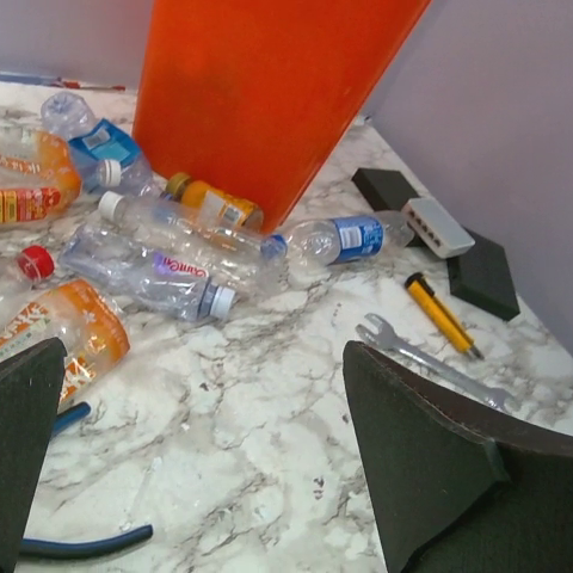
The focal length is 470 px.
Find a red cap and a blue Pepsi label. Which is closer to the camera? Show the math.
Red cap: at (36, 262), depth ≈ 41.5 cm
Blue Pepsi label: at (359, 232), depth ≈ 60.2 cm
Depths: 41.5 < 60.2
Closer: red cap
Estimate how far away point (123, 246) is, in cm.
51.9
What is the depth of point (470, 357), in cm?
60.7
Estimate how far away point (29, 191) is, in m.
0.448
